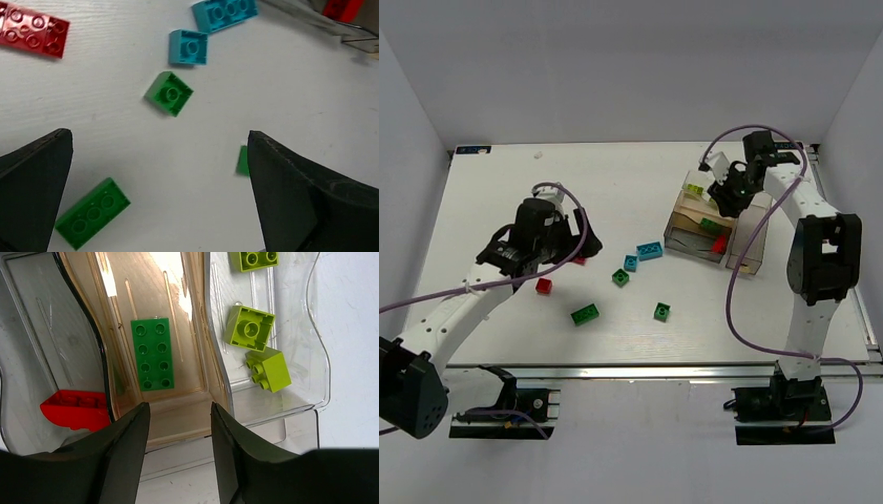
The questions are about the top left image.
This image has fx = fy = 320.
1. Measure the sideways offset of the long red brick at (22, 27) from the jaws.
Left 11 cm
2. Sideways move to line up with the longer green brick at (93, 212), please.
Left 6 cm
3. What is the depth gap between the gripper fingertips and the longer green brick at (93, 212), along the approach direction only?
2 cm
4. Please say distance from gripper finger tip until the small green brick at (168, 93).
16 cm
